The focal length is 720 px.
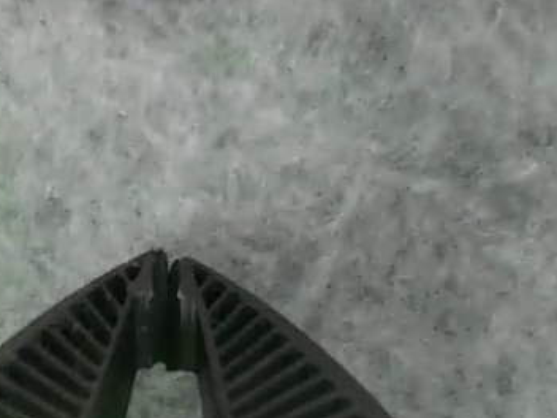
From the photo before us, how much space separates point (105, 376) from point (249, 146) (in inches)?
2.12

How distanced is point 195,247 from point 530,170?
0.231 ft

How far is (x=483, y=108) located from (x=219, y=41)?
0.055 meters

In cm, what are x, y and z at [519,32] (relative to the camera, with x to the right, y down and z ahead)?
(4.9, -3.6, 15.2)

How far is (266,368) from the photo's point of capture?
3.97 inches

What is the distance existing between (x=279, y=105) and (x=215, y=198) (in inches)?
0.86

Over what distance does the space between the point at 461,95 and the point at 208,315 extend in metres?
0.071

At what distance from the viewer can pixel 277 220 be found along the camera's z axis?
0.451ft

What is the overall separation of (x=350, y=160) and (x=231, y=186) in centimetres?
2.4

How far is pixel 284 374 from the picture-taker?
0.324ft

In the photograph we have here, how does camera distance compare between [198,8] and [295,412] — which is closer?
[295,412]

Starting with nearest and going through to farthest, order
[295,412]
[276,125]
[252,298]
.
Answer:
[295,412]
[252,298]
[276,125]

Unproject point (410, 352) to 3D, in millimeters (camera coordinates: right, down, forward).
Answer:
(25, 27, 145)

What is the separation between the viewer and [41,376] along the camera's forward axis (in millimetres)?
95

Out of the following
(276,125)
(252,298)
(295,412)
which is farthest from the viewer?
(276,125)

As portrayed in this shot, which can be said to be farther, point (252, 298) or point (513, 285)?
point (513, 285)

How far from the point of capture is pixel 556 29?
0.505 ft

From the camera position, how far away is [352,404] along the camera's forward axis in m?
0.095

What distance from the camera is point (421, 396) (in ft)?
0.478

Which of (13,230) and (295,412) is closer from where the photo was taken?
(295,412)

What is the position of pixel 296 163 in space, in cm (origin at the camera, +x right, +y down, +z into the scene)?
(0.3, -0.9, 13.8)

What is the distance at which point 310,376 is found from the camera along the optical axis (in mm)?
102

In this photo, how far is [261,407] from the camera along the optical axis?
93 millimetres
